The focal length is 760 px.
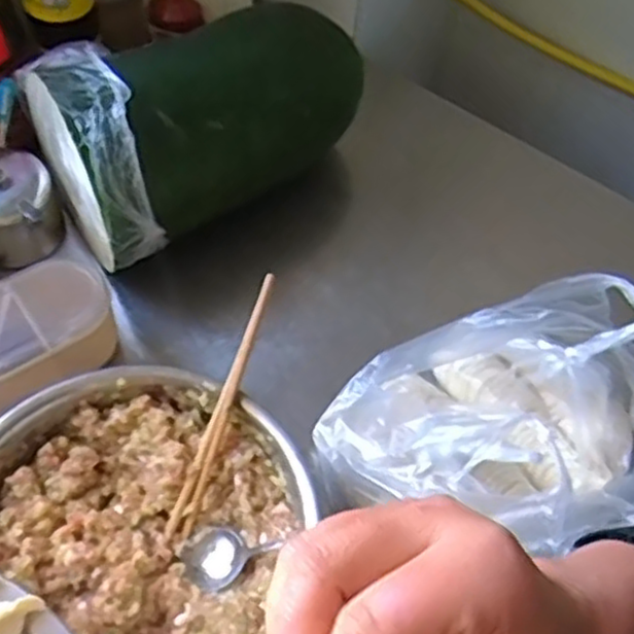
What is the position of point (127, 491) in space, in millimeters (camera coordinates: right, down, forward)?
(-146, 134, 592)

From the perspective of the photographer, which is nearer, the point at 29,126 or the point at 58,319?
the point at 58,319

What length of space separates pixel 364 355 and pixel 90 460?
262 mm

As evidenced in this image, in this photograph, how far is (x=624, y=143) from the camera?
1152mm

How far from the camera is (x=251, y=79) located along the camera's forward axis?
0.724m

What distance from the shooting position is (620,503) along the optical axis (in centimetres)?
52.4

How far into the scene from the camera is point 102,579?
0.540 meters

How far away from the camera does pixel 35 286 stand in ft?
2.157

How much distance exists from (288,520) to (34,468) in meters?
0.197

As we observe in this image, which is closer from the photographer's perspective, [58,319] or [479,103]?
[58,319]

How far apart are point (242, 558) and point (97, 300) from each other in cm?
25.0

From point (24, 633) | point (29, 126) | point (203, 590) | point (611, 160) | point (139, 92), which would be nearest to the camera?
point (24, 633)

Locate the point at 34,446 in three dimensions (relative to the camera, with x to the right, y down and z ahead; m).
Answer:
(-0.216, 0.099, 0.591)

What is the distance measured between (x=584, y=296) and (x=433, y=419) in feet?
0.498

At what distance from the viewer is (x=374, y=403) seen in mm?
600

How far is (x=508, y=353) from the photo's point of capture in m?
0.663

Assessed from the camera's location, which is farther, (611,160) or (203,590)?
(611,160)

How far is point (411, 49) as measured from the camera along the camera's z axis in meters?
1.255

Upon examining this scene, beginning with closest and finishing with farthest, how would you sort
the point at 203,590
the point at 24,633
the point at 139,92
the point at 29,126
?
1. the point at 24,633
2. the point at 203,590
3. the point at 139,92
4. the point at 29,126

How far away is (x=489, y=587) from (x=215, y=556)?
39.3 cm

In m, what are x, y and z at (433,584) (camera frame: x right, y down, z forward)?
(0.030, 0.070, 0.199)

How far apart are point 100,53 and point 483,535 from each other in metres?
0.605

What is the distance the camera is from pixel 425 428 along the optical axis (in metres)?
0.570
